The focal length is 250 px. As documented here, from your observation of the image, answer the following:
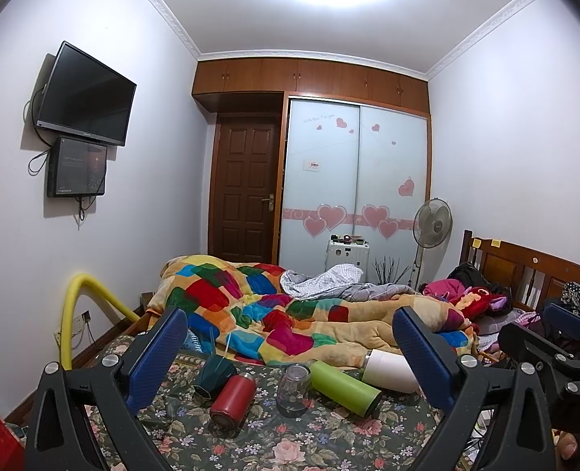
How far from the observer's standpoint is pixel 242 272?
1282 millimetres

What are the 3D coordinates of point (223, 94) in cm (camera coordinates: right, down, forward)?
(-70.2, -149.1, 223.0)

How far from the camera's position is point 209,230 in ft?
10.044

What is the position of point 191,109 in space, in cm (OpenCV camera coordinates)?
(-107.1, -137.6, 227.5)

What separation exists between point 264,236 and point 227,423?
2717mm

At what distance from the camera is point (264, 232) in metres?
3.018

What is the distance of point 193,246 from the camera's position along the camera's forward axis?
280.8cm

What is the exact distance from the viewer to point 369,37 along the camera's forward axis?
5.328 feet

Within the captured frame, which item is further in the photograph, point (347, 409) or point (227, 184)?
point (227, 184)

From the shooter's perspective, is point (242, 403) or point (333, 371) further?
point (333, 371)

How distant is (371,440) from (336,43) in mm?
2732

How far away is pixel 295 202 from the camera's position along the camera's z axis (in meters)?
2.371

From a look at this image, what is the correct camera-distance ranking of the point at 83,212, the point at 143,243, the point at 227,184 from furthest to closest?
the point at 227,184 → the point at 143,243 → the point at 83,212

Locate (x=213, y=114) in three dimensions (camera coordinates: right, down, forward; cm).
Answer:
(-98.9, -157.3, 280.5)

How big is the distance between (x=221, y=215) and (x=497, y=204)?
9.548ft

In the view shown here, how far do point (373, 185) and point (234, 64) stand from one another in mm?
1955

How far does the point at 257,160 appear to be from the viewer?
2.908m

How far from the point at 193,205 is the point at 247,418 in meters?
2.656

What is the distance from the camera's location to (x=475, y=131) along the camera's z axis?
4.579ft

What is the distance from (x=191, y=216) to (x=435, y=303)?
8.500 feet

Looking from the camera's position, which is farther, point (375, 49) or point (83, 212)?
point (375, 49)

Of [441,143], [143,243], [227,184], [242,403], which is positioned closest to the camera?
[242,403]

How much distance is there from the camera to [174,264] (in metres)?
1.141
